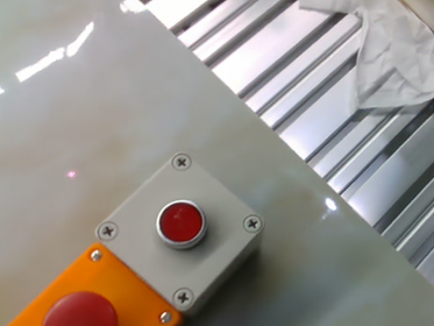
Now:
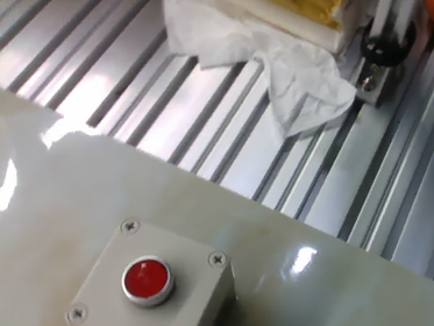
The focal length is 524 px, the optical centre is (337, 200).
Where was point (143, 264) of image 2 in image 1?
[182, 208]
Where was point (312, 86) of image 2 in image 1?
[403, 63]
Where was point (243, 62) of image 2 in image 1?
[343, 13]
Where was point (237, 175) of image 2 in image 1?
[299, 130]
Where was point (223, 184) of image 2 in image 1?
[283, 136]
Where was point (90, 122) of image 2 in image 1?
[175, 28]
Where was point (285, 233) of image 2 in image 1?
[325, 205]
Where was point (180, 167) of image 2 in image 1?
[248, 104]
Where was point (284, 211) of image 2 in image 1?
[332, 183]
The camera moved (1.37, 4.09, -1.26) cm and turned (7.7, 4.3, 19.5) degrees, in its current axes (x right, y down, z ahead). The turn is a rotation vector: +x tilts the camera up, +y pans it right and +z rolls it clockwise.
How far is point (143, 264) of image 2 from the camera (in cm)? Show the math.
Match in image 1: (182, 208)
Lens distortion: small
Corrected for the turn = (182, 208) rotated by (-7.7, -4.3, -19.5) degrees = (160, 339)
Parallax in y = 339 - 264 = 75 px
Pixels from centre = 339 - 200 = 139 px
Depth = (focal length · move down - pixels from centre · move ahead) / parallax = (524 · 4.09 - 139 · (-1.26)) / 75 = (2143.16 - (-175.14)) / 75 = 2318.3 / 75 = 30.9 cm
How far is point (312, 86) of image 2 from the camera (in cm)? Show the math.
Match in image 1: (403, 63)
Lens distortion: small
Corrected for the turn = (403, 63) rotated by (-7.7, -4.3, -19.5) degrees = (327, 128)
Parallax in y = 128 - 86 = 42 px
Pixels from centre = 128 - 200 = -72 px
Depth = (focal length · move down - pixels from centre · move ahead) / parallax = (524 · 4.09 - (-72) · (-1.26)) / 42 = (2143.16 - 90.72) / 42 = 2052.44 / 42 = 48.9 cm
